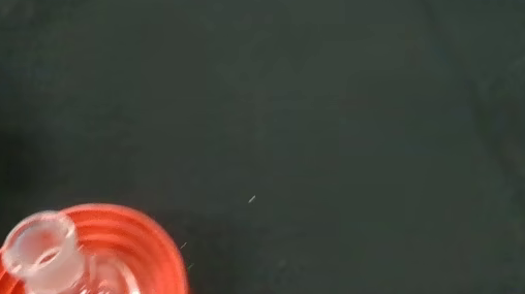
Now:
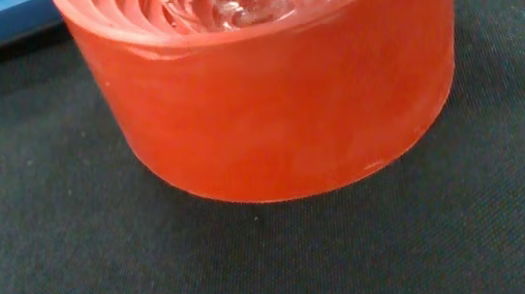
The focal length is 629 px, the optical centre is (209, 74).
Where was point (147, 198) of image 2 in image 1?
out of view
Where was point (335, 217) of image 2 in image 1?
out of view
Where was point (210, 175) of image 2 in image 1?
out of view
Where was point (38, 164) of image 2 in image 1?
out of view
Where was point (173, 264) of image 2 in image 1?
out of view
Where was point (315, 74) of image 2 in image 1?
out of view
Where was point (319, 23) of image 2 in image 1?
out of view
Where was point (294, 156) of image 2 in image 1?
out of view
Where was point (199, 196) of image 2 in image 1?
out of view
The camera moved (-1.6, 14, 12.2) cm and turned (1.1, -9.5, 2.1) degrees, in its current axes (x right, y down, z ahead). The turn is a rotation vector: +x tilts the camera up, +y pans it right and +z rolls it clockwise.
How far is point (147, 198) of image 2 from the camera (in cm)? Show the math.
In image 1: out of view, so can't triangulate
Depth ≈ 15.8 cm
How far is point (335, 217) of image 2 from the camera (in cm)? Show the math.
In image 1: out of view, so can't triangulate
Depth ≈ 14.1 cm
